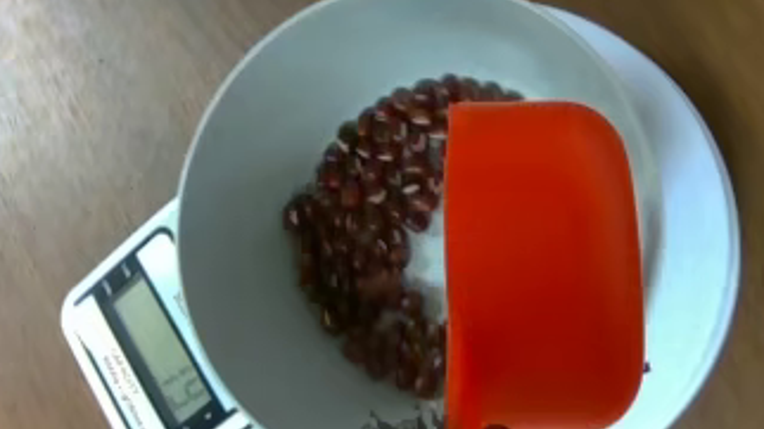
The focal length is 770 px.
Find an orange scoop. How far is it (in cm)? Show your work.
Position in the image: (544, 238)
Edges: (447, 277), (642, 275)
Size in pixels = √((642 − 447)² + (277 − 275)²) = 195 px
Real size ≈ 3.0 cm
Distance from the camera = focal length × real size ÷ size in pixels = 770 × 3.0 ÷ 195 = 11.8 cm
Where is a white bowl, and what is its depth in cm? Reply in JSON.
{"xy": [402, 29], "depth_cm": 20.7}
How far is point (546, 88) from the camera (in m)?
0.21
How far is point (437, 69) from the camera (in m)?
0.22
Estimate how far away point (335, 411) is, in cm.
20.3
